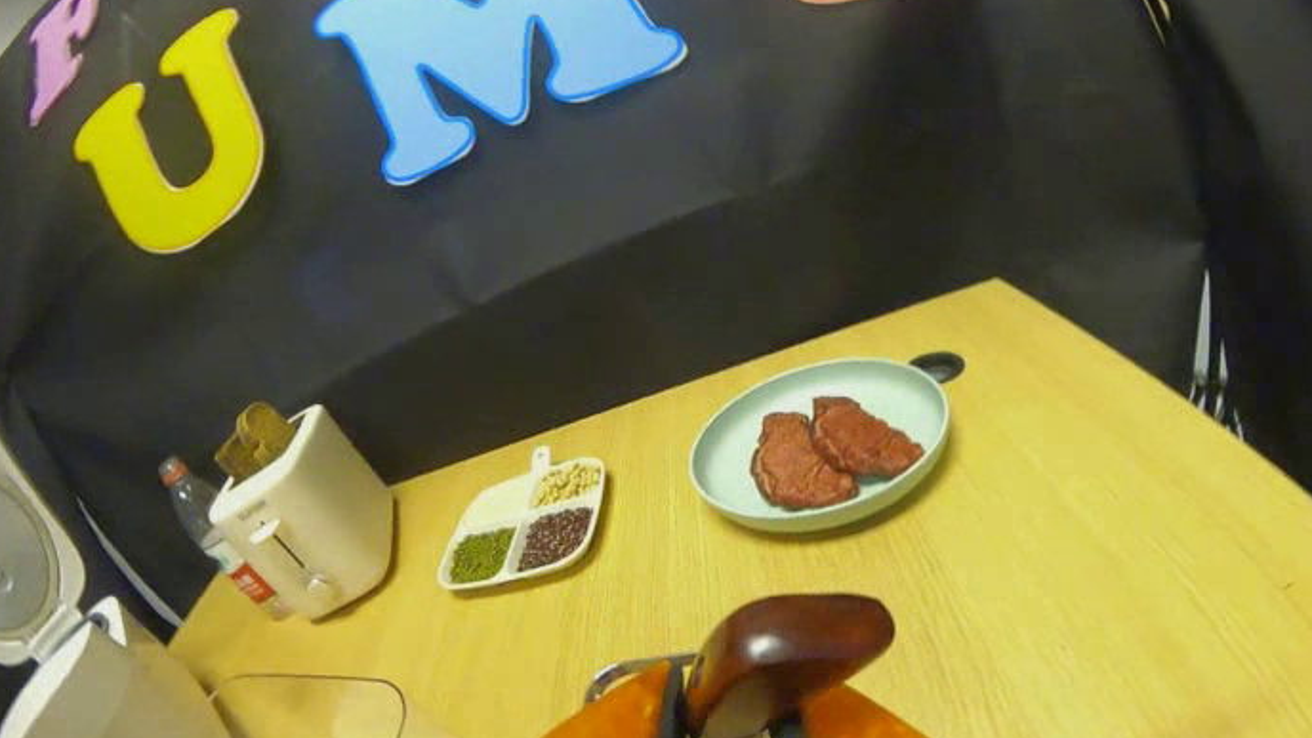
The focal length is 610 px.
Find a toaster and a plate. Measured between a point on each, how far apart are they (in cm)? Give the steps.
Toaster: pixel (309, 525), depth ≈ 45.6 cm
Plate: pixel (727, 473), depth ≈ 45.9 cm
Offset across the image ≈ 37.8 cm
Depth offset = 45.9 - 45.6 = 0.3 cm
Total distance = √(offset across the image² + depth offset²) = √(37.8² + 0.3²) = 37.8 cm
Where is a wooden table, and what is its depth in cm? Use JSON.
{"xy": [1166, 628], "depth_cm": 21.0}
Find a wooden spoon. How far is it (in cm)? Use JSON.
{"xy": [784, 643], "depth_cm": 8.6}
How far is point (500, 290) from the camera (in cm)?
60.2
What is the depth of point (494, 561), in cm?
46.8
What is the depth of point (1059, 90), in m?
0.489
